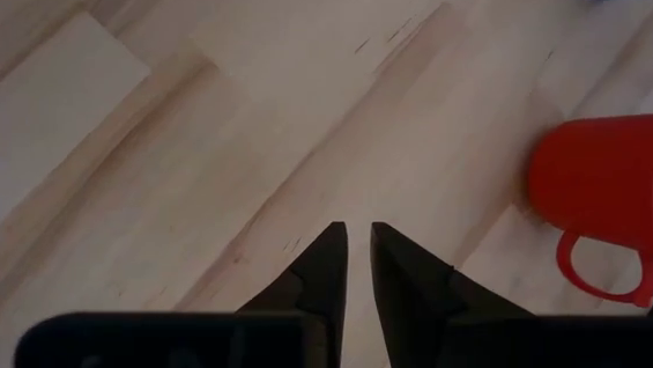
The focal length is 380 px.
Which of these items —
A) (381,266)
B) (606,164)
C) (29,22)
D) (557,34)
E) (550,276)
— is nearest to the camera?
(381,266)

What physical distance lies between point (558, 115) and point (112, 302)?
327 mm

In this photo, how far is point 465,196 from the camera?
0.26 metres

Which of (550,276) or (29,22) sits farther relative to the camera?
(550,276)

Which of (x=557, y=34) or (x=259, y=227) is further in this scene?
(x=557, y=34)

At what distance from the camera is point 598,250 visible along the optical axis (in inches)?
12.24

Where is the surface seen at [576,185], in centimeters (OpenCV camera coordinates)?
(15.8, 0.1, 23.4)

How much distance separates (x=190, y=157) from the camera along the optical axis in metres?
0.21

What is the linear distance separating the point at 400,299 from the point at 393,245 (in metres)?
0.01

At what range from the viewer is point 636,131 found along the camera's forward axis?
0.685 feet

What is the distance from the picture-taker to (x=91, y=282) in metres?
0.20

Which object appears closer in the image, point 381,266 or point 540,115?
point 381,266

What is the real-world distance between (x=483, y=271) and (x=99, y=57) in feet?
0.92

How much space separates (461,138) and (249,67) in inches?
5.90

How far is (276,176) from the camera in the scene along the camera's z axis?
8.75 inches

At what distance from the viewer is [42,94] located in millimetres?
182

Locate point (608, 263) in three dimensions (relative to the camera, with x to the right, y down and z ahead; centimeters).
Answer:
(24.1, 6.8, 31.6)

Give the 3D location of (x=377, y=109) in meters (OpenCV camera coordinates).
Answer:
(0.032, -0.048, 0.238)

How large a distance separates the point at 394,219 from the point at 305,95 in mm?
99

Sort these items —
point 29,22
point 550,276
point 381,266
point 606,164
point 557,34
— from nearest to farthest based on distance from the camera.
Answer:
point 381,266, point 29,22, point 606,164, point 557,34, point 550,276

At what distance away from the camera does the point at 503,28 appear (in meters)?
0.26

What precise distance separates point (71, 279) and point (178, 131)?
0.10 meters

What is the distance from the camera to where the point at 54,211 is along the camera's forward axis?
0.19 metres
